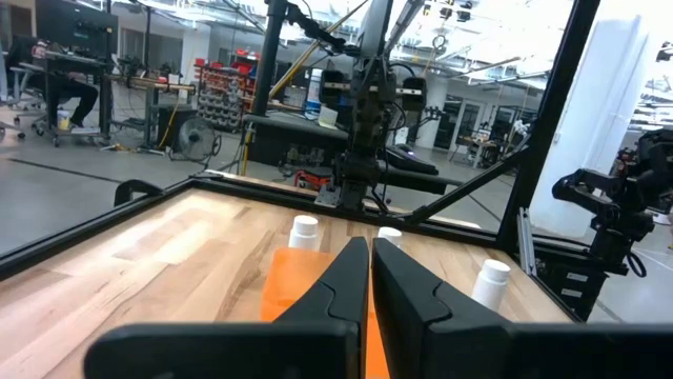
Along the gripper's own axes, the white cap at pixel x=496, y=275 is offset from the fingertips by twenty-one centimetres right, twenty-two centimetres down and thirty-one centimetres forward.
